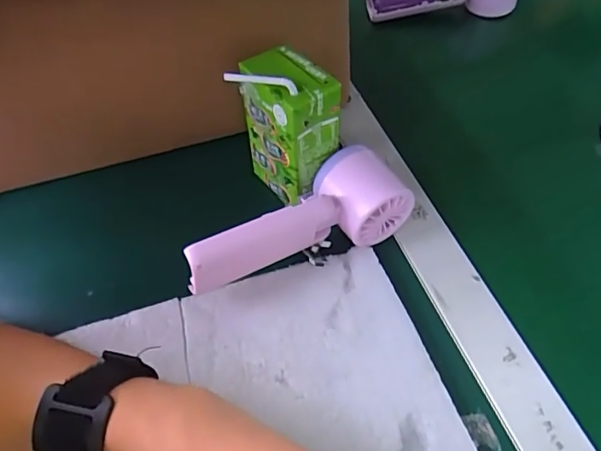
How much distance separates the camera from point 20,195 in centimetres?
41.7

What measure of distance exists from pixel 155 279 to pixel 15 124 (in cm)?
15.2

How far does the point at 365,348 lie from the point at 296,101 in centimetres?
16.2

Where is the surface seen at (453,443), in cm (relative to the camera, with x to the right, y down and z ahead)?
(8.6, 12.2, 28.2)

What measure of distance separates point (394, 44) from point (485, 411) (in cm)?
45.6

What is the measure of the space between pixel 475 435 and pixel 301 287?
0.139 meters

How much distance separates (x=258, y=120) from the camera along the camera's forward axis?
0.367 m

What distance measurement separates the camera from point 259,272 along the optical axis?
355mm

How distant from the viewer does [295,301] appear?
13.31 inches

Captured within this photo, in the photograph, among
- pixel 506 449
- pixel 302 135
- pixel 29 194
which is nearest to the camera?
pixel 506 449

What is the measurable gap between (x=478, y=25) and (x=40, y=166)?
0.481m

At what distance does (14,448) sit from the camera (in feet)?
0.858

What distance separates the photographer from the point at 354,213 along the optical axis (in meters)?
0.343

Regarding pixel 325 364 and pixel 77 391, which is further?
pixel 325 364

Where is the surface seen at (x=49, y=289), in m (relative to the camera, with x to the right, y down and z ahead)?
(-0.180, 0.046, 0.361)

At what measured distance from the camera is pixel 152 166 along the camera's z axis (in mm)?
442

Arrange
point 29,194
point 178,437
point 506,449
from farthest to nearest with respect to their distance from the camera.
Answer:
point 29,194 > point 506,449 > point 178,437

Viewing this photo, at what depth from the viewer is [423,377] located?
305mm

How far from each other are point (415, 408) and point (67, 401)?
188 millimetres

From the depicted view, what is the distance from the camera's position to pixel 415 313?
1.164 ft

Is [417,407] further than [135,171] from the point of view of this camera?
No

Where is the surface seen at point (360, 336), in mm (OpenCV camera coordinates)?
(38, 71, 319)

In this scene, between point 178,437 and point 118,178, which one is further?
point 118,178
